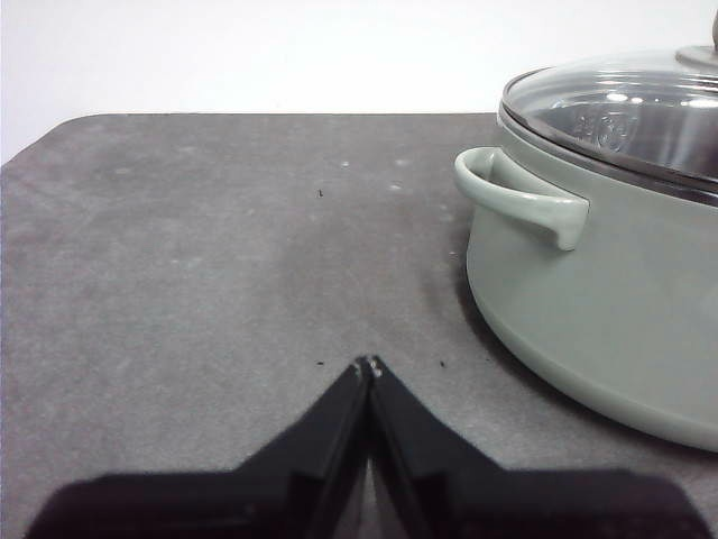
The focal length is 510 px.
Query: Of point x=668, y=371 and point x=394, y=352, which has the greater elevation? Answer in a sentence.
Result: Point x=668, y=371 is higher.
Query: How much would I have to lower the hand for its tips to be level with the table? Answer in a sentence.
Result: The drop is 4.7 inches.
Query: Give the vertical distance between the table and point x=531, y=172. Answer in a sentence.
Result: Its height is 4.8 inches.
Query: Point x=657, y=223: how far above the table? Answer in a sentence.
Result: Its height is 4.8 inches.
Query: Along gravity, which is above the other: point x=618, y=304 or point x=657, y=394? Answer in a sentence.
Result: Point x=618, y=304 is higher.
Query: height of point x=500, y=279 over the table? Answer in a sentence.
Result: Its height is 2.3 inches.
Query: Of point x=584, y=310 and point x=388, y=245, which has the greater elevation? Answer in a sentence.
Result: Point x=584, y=310 is higher.
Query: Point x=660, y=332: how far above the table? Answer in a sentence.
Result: Its height is 3.0 inches.
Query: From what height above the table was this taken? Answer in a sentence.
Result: It's 8.4 inches up.
